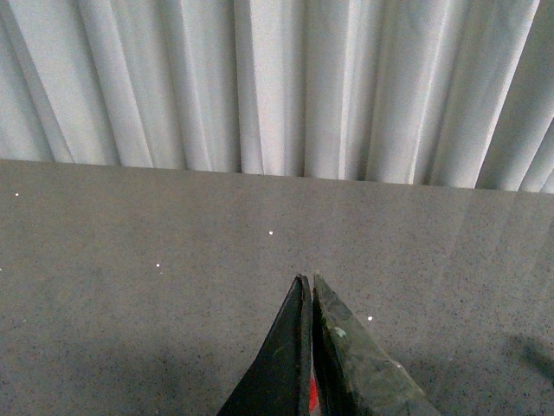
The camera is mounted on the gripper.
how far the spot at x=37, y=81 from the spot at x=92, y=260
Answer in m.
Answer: Somewhere around 0.432 meters.
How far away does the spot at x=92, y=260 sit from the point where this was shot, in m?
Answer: I'd estimate 0.497 meters.
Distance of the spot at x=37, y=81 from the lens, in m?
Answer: It's 0.681 meters away.
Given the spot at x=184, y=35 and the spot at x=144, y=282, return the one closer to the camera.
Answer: The spot at x=144, y=282 is nearer the lens.
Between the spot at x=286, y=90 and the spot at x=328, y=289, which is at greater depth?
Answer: The spot at x=286, y=90, I'd say.
